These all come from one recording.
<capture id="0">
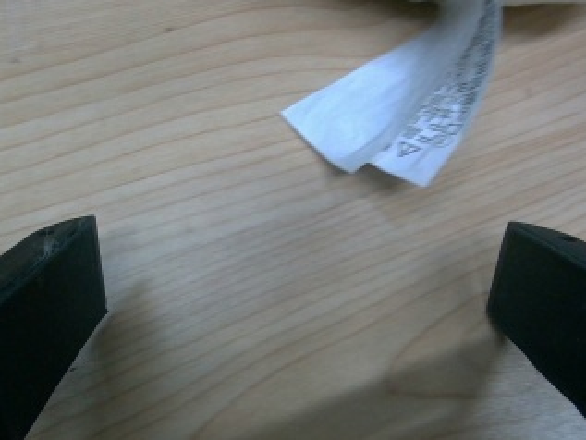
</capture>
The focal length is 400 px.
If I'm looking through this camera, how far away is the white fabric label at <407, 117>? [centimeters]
The estimated depth of the white fabric label at <407, 117> from the camera is 11.6cm.
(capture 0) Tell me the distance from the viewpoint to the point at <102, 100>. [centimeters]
Seen from the camera, the point at <102, 100> lies at a depth of 12.5cm.
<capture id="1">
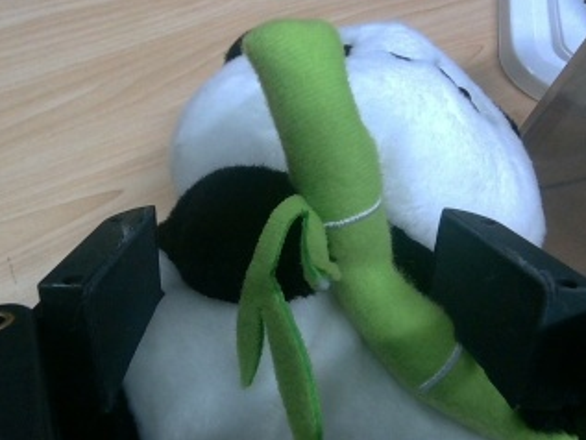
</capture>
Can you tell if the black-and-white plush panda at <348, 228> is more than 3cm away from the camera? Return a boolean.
true
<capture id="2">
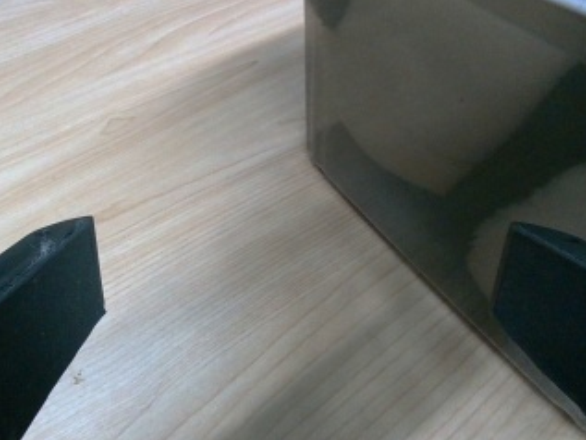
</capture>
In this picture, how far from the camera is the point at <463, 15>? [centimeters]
The point at <463, 15> sits 11.3cm from the camera.
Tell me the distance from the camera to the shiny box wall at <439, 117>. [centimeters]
In this image, the depth of the shiny box wall at <439, 117> is roughly 13.7cm.
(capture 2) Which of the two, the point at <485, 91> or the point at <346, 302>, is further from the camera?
Between the point at <485, 91> and the point at <346, 302>, the more distant from the lens is the point at <346, 302>.
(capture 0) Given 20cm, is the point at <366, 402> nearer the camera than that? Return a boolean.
true
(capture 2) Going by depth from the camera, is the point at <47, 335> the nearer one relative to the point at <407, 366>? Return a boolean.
true
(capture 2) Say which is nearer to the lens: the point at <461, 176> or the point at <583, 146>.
Of the point at <461, 176> and the point at <583, 146>, nearest the camera position is the point at <583, 146>.
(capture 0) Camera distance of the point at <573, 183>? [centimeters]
The camera depth at the point at <573, 183> is 11.9cm.
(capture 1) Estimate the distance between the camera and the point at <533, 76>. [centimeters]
Seen from the camera, the point at <533, 76> lies at a depth of 28.2cm.
